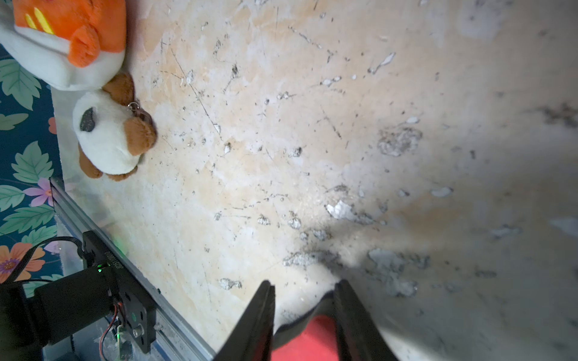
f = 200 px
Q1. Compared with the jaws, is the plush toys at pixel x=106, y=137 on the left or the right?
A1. left

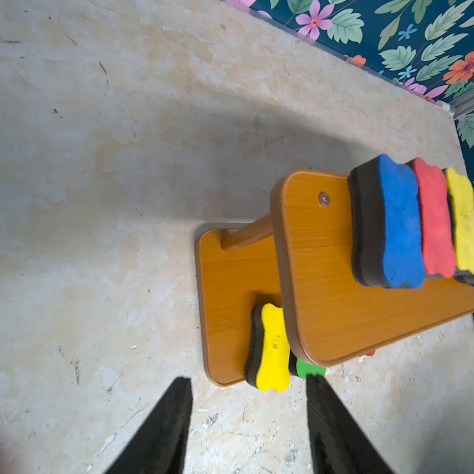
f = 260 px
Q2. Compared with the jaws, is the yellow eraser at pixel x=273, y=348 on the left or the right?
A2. right

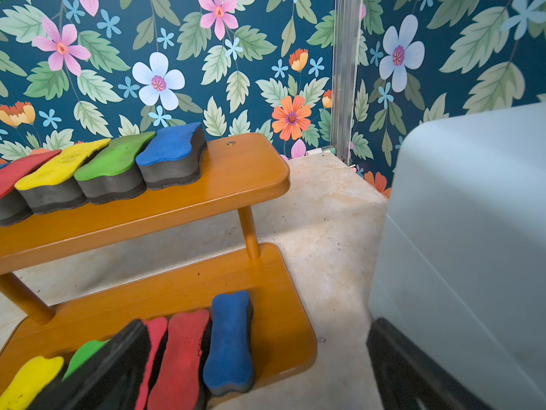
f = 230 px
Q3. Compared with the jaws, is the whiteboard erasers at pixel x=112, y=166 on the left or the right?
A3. left

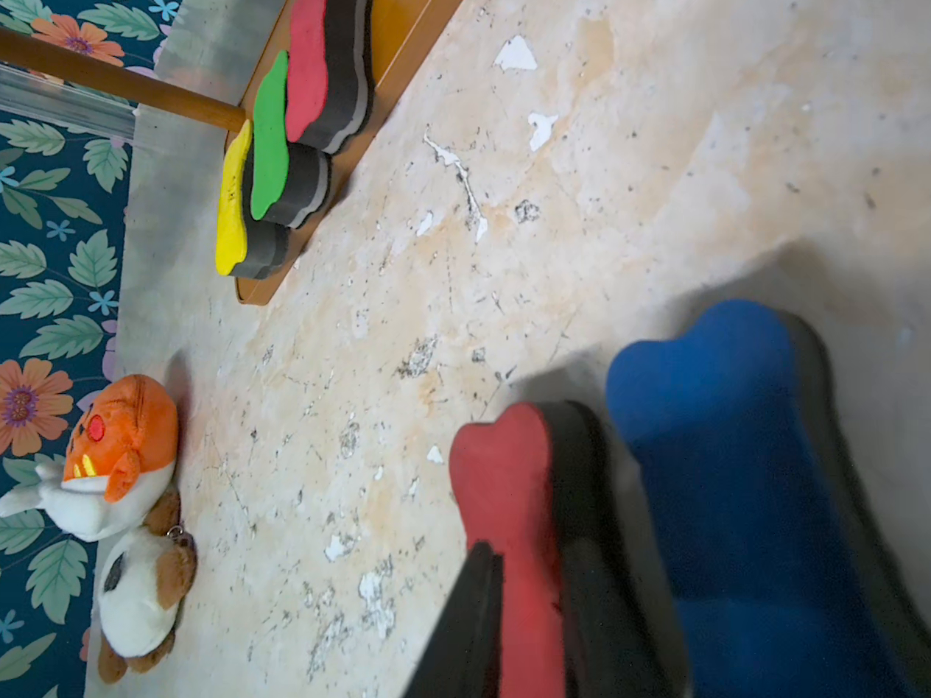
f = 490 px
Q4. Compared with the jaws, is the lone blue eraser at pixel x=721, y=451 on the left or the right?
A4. right

